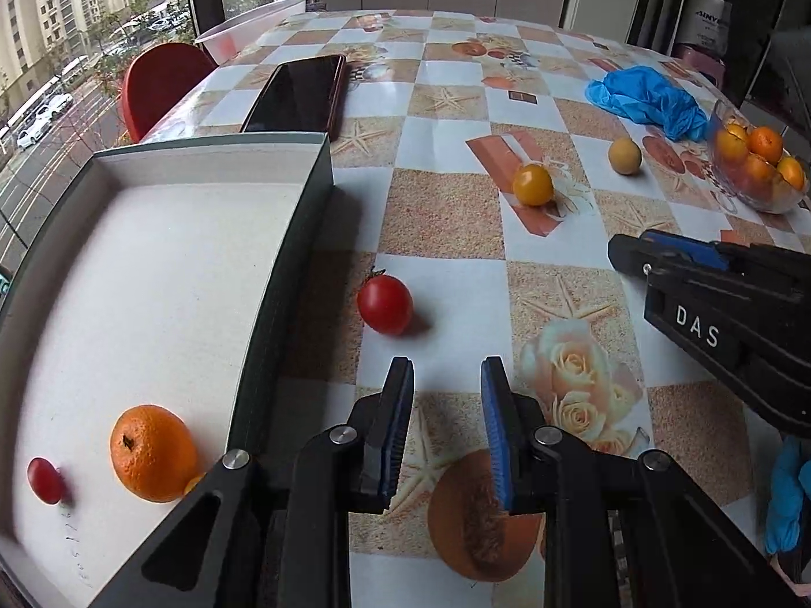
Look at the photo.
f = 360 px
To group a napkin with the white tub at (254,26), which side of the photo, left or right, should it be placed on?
left
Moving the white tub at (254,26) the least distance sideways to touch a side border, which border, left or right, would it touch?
left
